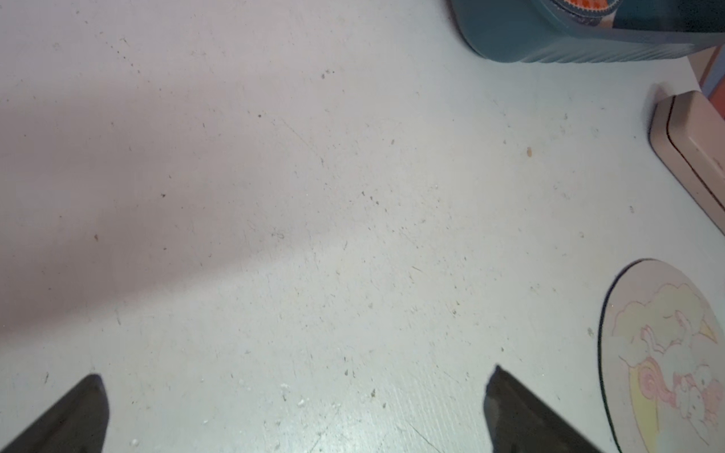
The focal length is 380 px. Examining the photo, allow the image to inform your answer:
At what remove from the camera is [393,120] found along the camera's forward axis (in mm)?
269

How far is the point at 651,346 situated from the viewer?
375 millimetres

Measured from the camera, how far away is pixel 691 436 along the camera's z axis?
1.256ft

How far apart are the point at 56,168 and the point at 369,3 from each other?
228 millimetres

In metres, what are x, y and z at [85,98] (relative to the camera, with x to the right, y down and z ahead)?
(-0.140, -0.060, 0.167)

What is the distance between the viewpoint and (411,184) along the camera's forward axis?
270mm

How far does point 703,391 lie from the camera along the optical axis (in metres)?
0.401

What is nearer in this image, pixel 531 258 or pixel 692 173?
pixel 531 258

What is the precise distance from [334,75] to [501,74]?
0.523ft

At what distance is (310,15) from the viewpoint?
244mm

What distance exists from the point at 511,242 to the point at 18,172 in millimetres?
312

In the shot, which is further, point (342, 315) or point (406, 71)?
point (406, 71)

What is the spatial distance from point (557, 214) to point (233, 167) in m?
0.264

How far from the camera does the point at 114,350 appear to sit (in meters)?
0.166

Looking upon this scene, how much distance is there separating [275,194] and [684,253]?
1.337 feet

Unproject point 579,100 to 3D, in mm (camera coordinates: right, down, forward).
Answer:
(194, -111, 385)

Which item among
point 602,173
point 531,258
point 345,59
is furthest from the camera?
point 602,173

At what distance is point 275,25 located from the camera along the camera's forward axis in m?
0.229

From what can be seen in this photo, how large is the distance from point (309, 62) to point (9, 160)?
0.173 metres

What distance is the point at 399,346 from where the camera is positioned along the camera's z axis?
0.249 metres

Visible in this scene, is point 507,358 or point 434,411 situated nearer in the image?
point 434,411

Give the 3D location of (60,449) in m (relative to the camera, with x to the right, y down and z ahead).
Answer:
(-0.061, 0.043, 0.073)

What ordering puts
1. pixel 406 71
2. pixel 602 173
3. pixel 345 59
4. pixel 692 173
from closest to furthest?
pixel 345 59 → pixel 406 71 → pixel 602 173 → pixel 692 173
